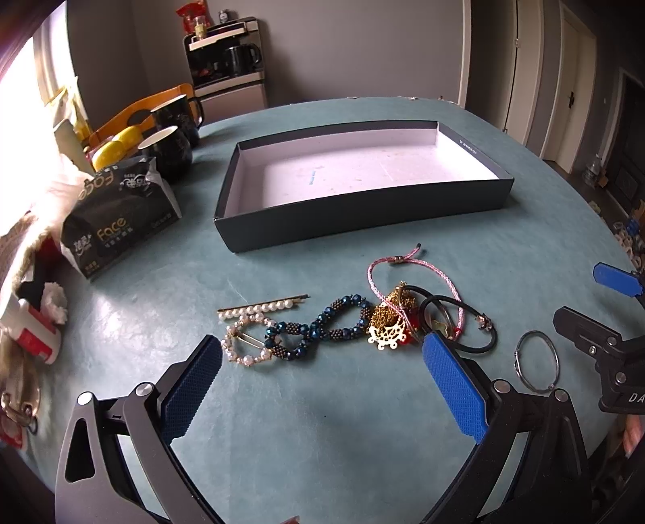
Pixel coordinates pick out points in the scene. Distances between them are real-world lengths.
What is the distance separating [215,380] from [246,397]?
0.024 meters

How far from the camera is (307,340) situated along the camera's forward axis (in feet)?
0.488

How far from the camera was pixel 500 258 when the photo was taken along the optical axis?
18.0 cm

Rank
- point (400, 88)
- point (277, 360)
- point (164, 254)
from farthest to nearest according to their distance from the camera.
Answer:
point (400, 88) > point (164, 254) > point (277, 360)

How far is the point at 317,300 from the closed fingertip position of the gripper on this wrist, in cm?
4.4

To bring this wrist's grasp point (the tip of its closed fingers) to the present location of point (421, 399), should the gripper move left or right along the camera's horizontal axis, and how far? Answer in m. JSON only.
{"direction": "right", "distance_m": 0.058}

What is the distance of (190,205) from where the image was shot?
27.0 centimetres

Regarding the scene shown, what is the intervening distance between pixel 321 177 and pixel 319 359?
200 millimetres

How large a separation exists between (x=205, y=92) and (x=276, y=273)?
109.8 cm

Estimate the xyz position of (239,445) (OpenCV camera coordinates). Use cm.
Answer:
(-4.9, 10.5, 11.2)

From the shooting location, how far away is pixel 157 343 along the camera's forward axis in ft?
0.515

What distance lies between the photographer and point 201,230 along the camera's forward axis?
0.774ft

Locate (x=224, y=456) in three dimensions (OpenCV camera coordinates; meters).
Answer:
(-0.058, 0.113, 0.106)

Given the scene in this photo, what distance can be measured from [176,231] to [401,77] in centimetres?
158.1

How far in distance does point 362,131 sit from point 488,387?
32.5 centimetres

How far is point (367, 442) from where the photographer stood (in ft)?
0.362

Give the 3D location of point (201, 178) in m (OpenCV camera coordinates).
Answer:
(-0.176, -0.129, 0.315)

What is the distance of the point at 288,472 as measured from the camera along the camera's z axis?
0.101 meters

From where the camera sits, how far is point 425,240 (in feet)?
0.657

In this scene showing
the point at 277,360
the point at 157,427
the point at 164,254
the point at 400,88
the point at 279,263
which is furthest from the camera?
the point at 400,88

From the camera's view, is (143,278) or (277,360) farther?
(143,278)

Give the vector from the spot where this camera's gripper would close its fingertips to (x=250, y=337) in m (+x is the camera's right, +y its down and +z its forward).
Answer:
(-0.048, 0.012, 0.027)

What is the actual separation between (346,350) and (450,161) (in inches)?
11.33

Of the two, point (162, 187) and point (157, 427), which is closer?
point (157, 427)

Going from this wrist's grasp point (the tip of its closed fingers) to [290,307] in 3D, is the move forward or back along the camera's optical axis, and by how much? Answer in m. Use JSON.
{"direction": "forward", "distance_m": 0.039}

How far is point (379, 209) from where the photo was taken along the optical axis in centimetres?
19.8
